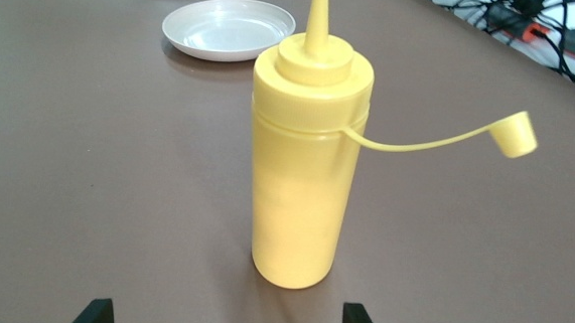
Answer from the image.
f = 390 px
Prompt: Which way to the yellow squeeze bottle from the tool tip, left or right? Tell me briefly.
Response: Right, as far as I can tell.

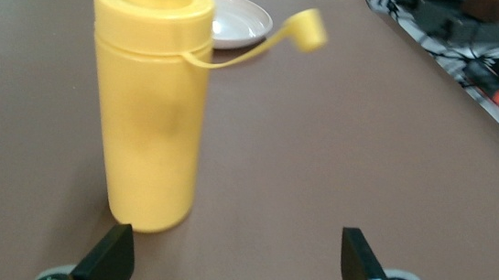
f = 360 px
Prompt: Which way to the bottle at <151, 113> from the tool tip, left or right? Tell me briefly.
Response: Left, as far as I can tell.

